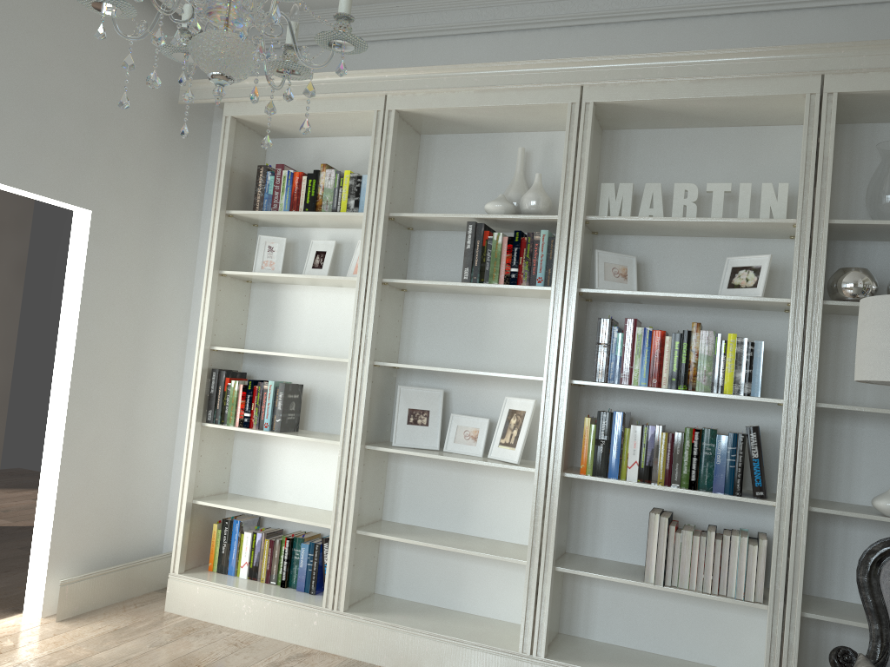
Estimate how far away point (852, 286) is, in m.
3.028
